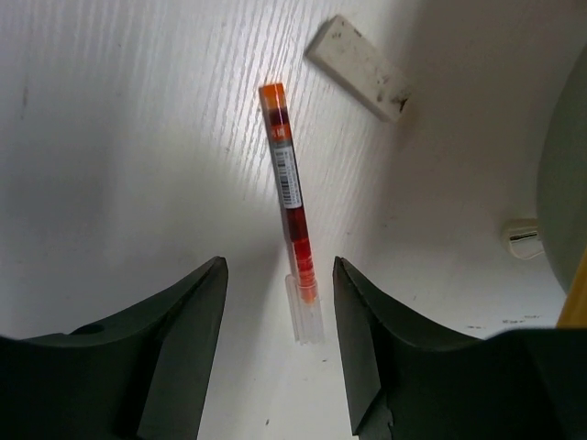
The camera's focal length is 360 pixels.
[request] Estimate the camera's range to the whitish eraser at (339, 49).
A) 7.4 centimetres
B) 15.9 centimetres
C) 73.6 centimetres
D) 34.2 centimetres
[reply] B
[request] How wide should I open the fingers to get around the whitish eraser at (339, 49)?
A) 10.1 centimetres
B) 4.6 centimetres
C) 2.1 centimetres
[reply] C
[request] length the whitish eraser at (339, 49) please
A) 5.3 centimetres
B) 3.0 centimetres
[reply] A
